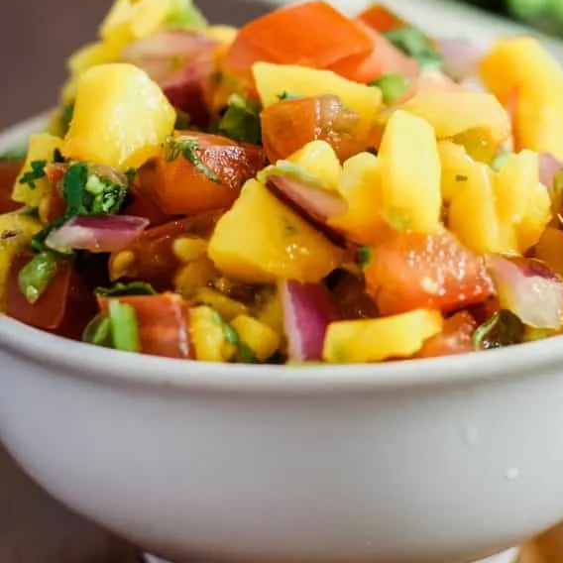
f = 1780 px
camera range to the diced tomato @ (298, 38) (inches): 10.6
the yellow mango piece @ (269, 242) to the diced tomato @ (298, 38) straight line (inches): 1.8
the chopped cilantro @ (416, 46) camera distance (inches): 11.2
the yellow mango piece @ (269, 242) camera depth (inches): 9.2
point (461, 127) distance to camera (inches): 9.8
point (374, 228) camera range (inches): 9.2
